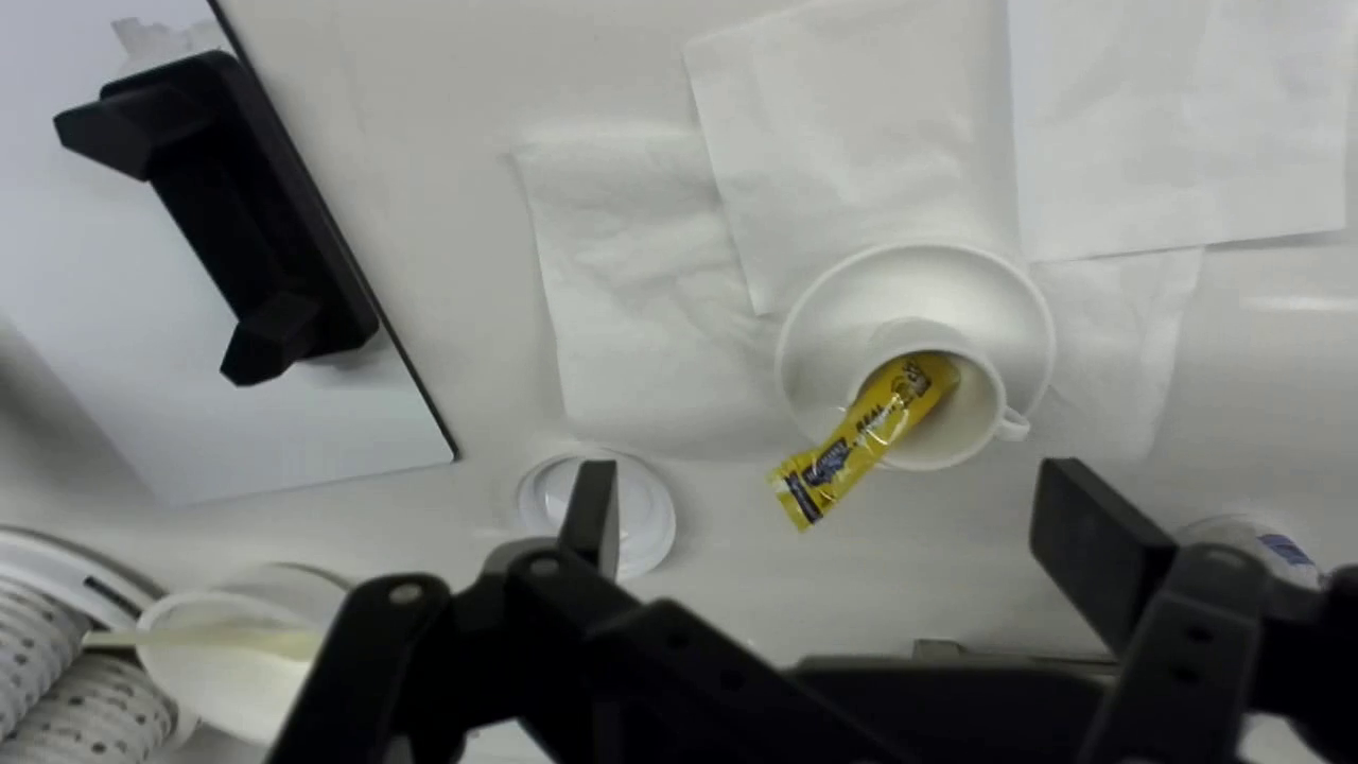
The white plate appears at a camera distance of 33.9 cm.
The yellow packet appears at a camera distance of 32.0 cm.
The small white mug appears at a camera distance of 33.3 cm.
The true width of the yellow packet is 2.4 cm.
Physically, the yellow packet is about 9.4 cm in length.
